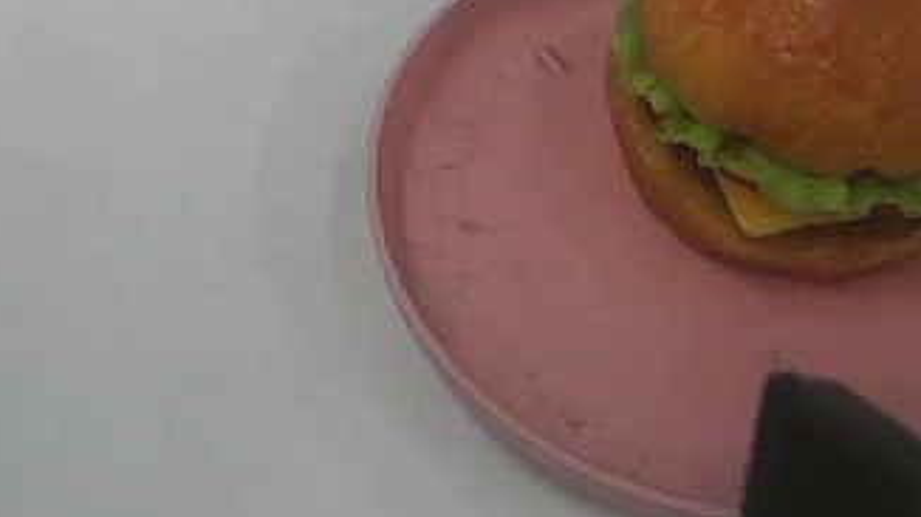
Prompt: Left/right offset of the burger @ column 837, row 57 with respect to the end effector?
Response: 0.131 m right

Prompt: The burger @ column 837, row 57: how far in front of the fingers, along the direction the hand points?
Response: 0.235 m

